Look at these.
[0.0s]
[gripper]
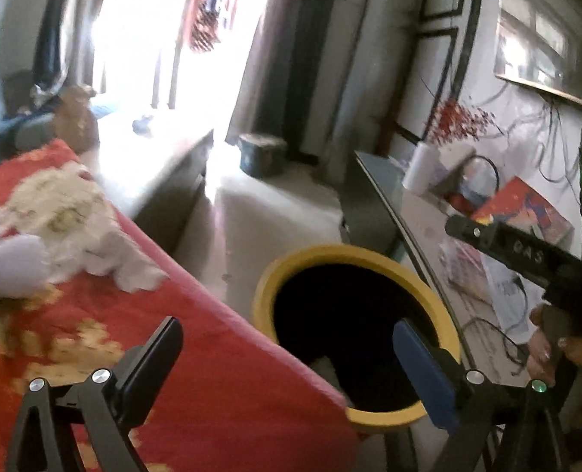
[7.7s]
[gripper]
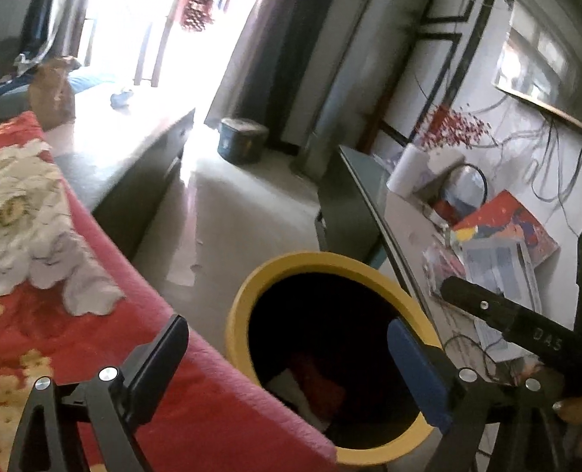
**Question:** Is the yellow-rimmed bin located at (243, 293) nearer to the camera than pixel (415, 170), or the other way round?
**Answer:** The yellow-rimmed bin located at (243, 293)

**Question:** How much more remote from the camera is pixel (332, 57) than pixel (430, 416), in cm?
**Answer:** 148.1 centimetres

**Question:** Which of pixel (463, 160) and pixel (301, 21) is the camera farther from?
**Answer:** Pixel (301, 21)

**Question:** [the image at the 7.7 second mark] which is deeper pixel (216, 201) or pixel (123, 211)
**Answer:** Pixel (216, 201)

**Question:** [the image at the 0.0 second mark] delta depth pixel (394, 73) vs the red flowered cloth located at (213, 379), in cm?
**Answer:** 127.9 centimetres

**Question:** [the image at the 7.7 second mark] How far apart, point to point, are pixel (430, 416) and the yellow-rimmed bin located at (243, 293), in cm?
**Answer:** 21.4 centimetres

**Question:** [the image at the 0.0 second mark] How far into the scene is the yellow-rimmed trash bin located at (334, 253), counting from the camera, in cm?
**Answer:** 38.5 centimetres

